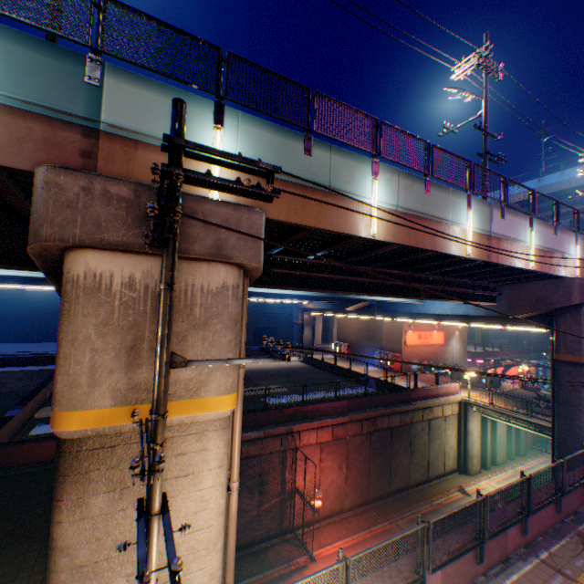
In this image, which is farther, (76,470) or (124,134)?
(124,134)

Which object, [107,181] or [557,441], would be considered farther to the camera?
[557,441]

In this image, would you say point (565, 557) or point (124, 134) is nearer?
point (124, 134)

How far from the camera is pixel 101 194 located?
205 inches

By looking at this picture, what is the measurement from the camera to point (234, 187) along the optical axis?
15.0 ft

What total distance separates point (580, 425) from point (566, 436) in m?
1.00

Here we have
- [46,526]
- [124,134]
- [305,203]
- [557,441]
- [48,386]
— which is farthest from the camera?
[48,386]

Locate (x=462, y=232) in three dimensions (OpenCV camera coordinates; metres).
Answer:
(6.73, -2.37, 11.55)

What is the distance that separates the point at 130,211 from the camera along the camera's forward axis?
213 inches

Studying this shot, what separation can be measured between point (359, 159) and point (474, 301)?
1327 centimetres

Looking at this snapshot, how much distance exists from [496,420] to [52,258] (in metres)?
30.2

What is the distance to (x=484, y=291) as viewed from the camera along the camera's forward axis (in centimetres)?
1756

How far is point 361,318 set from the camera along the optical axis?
3919 centimetres

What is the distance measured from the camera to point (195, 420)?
5.98m

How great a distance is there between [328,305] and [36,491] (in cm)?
2846

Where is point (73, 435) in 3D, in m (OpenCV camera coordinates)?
(-3.77, 2.48, 5.04)

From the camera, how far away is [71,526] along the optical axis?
5000 mm

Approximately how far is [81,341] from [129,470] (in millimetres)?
2543

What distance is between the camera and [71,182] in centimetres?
500

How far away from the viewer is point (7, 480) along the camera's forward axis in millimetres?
10812

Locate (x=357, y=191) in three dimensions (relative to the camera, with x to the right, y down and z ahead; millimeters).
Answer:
(2016, -3116, 9023)

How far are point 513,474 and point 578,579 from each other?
20986 millimetres

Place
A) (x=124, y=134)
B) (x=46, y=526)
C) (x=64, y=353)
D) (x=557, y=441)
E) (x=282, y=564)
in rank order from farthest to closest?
(x=557, y=441)
(x=282, y=564)
(x=46, y=526)
(x=124, y=134)
(x=64, y=353)
